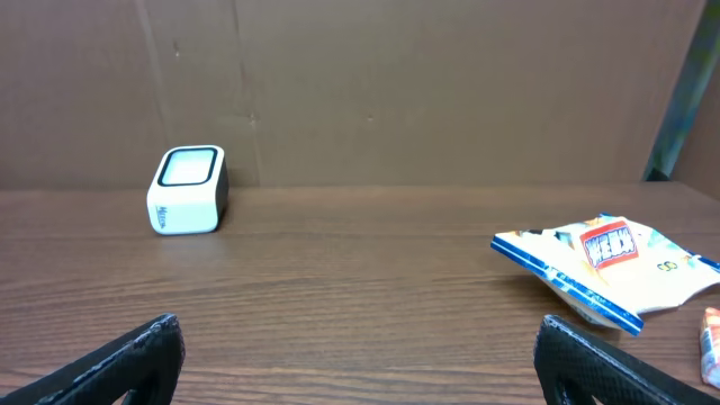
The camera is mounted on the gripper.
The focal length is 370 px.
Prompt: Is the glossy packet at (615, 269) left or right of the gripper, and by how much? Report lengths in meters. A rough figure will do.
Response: 0.26 right

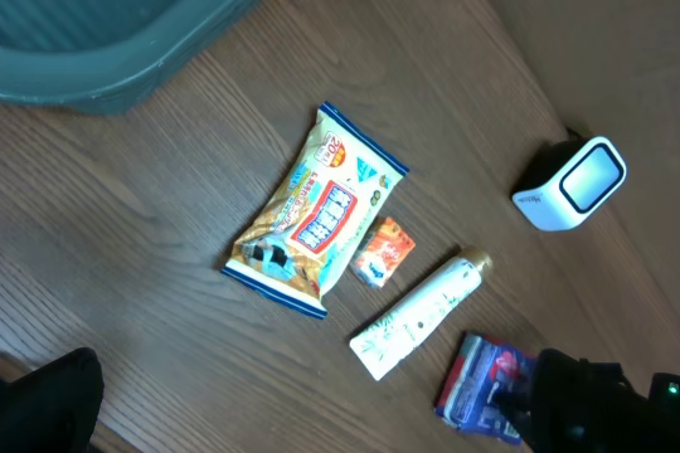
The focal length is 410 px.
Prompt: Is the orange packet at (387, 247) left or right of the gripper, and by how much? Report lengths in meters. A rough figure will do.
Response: 0.09 right

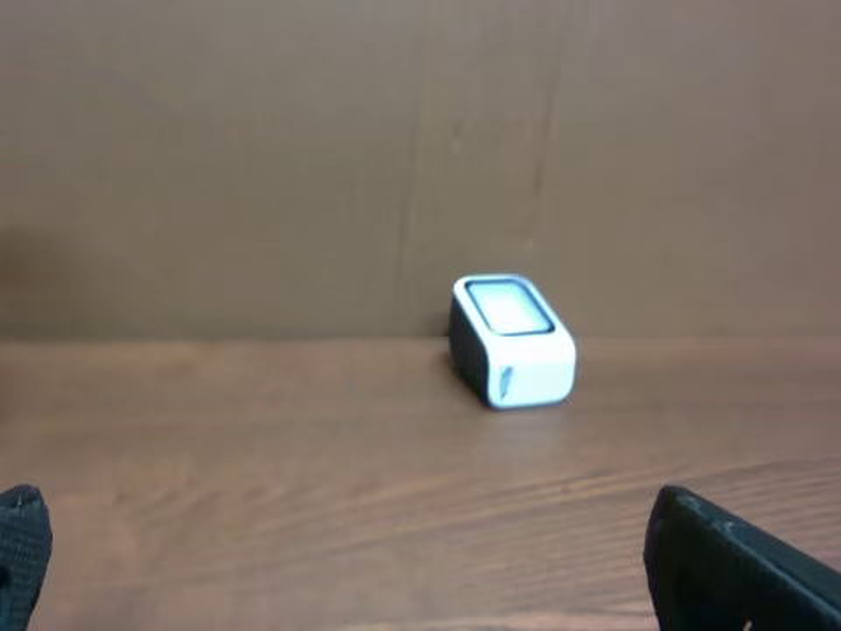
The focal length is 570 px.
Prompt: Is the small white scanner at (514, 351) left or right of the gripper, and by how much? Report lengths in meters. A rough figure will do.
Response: 0.16 right

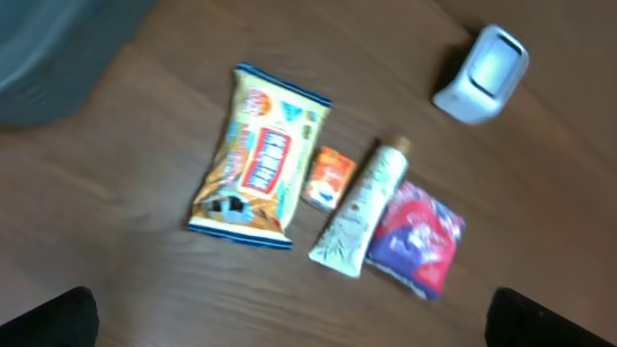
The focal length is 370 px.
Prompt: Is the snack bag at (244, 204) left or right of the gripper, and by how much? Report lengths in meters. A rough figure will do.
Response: 0.05 left

